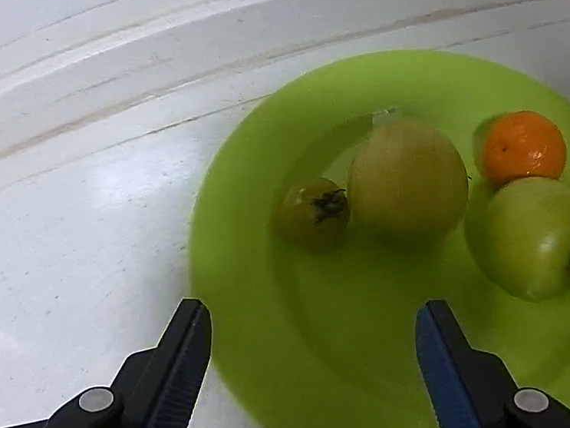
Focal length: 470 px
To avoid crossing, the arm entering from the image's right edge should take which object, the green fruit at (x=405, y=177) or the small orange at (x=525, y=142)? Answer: the small orange
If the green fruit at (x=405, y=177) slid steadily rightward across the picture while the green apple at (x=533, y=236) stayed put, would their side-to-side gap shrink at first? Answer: yes
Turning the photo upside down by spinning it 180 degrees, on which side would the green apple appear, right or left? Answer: left
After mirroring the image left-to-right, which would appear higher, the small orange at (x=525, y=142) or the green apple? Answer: the small orange
